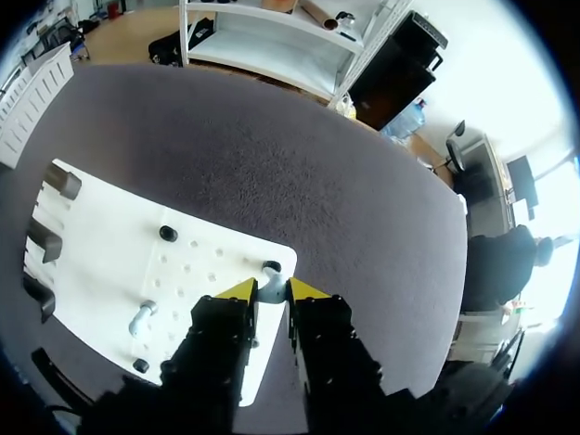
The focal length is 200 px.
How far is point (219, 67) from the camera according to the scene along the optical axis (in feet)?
3.35

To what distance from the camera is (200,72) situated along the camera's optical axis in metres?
0.18

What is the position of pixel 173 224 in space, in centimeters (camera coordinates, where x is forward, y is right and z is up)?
(13.2, -8.9, -0.6)

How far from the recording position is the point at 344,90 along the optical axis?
101.6 centimetres

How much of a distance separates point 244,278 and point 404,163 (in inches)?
10.15

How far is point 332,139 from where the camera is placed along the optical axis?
0.21m

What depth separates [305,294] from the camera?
95mm

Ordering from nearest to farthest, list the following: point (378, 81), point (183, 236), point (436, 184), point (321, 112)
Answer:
point (183, 236)
point (321, 112)
point (436, 184)
point (378, 81)

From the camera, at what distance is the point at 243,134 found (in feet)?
0.57

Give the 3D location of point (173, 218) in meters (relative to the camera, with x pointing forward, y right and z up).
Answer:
(0.133, -0.090, -0.001)

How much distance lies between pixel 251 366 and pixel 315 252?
4.55 inches

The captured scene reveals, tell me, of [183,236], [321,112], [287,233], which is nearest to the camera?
[183,236]

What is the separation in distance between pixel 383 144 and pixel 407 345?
0.28 metres

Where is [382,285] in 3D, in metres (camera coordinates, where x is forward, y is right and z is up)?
(0.186, 0.100, -0.073)

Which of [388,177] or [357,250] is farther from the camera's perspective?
[388,177]

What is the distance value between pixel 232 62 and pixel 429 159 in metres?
1.94

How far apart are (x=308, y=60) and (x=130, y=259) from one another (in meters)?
1.64

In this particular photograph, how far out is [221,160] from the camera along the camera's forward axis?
0.16m

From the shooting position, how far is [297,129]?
0.20 metres

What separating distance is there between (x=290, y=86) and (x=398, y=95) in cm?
78.0

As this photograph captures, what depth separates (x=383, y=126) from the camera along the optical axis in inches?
51.78

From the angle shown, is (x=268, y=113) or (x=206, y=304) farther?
(x=268, y=113)

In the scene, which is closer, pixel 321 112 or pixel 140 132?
pixel 140 132
